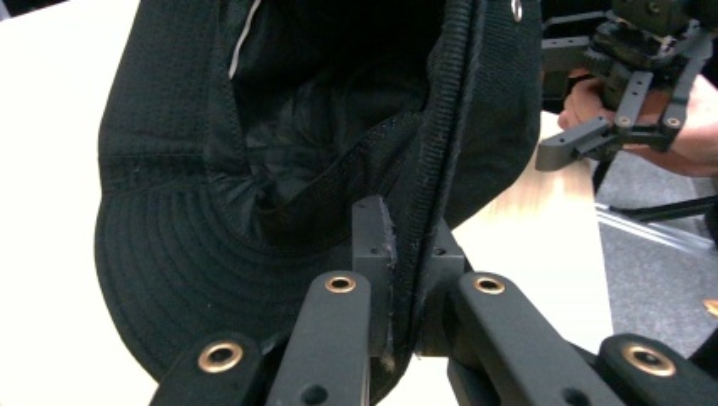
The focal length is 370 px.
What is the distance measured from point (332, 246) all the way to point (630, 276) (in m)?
1.37

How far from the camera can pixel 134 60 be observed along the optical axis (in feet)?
0.69

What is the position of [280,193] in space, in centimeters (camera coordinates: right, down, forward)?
(-5.2, -0.6, 24.4)

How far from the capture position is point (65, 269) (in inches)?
7.92

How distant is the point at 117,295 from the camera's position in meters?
0.17

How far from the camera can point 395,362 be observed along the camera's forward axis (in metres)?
0.09

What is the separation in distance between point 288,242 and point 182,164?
3.39 inches

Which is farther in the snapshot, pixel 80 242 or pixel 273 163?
pixel 273 163

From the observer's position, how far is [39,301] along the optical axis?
0.616 ft

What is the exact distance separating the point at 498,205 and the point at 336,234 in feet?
0.49

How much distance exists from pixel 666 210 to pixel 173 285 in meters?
1.65

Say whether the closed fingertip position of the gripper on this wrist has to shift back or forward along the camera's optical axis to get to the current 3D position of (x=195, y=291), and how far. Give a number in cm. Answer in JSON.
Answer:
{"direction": "forward", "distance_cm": 6.6}

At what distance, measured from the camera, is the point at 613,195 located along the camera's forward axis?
1.47 meters

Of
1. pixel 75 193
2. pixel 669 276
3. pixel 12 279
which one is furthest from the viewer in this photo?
pixel 669 276

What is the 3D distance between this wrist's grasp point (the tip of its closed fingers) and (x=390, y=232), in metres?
0.02

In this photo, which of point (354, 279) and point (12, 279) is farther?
point (12, 279)

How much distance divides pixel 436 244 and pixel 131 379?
0.17m

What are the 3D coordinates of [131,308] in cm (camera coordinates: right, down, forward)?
(-10.6, 4.9, 16.9)

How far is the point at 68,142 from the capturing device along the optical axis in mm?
267

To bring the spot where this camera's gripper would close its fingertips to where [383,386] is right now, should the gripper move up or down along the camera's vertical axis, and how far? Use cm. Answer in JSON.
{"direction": "down", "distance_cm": 3.7}

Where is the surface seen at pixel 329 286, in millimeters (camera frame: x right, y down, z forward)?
(-6, 17, 74)

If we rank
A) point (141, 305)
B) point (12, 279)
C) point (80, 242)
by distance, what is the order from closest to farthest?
point (141, 305) < point (12, 279) < point (80, 242)

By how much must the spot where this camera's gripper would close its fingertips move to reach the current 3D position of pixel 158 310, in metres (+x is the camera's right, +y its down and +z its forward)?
(-0.103, 0.043, 0.057)

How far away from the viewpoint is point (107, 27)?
391 millimetres

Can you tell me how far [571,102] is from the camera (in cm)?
28.2

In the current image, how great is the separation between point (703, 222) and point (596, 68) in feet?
5.49

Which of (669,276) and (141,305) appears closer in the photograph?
(141,305)
